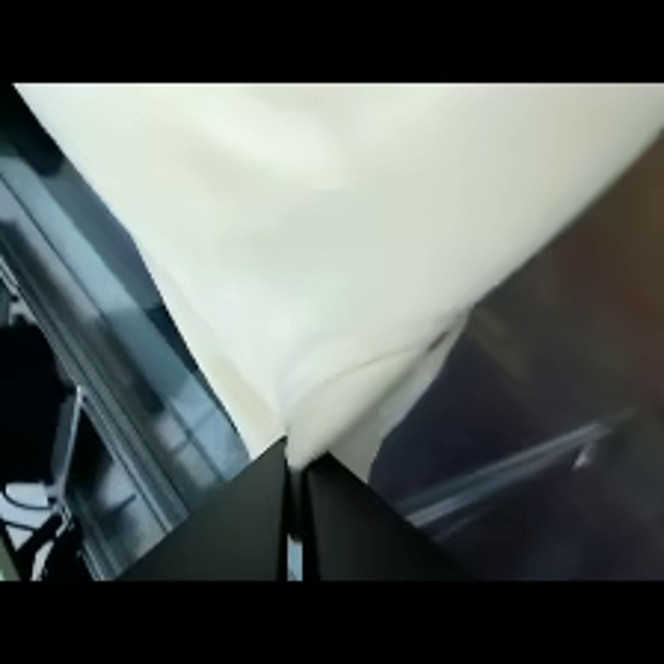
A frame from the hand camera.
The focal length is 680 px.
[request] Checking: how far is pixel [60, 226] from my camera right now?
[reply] About 59.8 cm.
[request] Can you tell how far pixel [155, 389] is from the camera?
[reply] About 53.7 cm.
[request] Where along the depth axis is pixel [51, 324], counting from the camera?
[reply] 61.2 cm, roughly.
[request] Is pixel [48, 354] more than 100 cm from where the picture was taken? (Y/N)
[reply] N.
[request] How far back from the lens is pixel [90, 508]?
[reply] I'd estimate 61.9 cm.
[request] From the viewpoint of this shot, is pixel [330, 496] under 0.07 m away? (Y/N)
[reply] N.
